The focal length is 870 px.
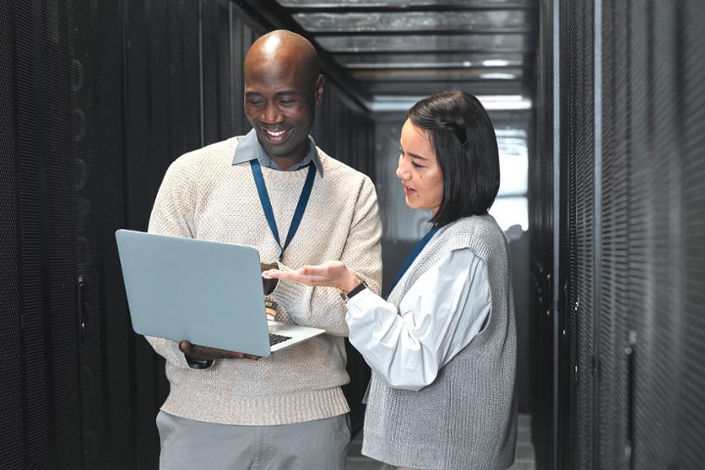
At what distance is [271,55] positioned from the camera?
213 centimetres

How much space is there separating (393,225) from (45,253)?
5.70 m

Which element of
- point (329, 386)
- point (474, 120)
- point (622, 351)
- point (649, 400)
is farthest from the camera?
point (329, 386)

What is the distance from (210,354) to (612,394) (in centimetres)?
94

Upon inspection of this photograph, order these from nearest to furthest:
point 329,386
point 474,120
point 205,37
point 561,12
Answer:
point 474,120
point 329,386
point 561,12
point 205,37

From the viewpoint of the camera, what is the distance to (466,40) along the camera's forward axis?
615cm

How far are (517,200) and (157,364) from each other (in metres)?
4.87

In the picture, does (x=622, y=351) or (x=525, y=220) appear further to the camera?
(x=525, y=220)

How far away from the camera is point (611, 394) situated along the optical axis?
1476mm

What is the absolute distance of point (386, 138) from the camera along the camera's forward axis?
8.14 m

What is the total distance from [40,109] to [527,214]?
583cm

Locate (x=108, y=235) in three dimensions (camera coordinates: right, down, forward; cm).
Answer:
(-84, 0, 299)

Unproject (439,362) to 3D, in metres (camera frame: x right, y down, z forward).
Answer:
(0.18, 0.26, 1.79)

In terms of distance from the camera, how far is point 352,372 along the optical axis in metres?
6.74

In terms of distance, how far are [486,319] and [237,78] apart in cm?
305

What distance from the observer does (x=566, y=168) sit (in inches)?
94.0

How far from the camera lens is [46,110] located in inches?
99.1

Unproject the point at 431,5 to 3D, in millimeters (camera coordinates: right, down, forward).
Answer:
(453, -1325, 5042)

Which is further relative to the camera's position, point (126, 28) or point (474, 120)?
point (126, 28)

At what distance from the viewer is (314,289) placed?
209 cm

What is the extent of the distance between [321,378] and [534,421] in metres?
3.85

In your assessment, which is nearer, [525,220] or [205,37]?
[205,37]

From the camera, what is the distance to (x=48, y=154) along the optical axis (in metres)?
2.53
